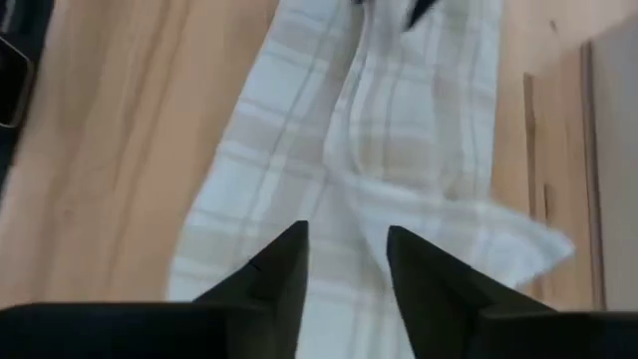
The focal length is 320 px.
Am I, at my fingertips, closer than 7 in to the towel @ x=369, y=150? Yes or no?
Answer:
yes
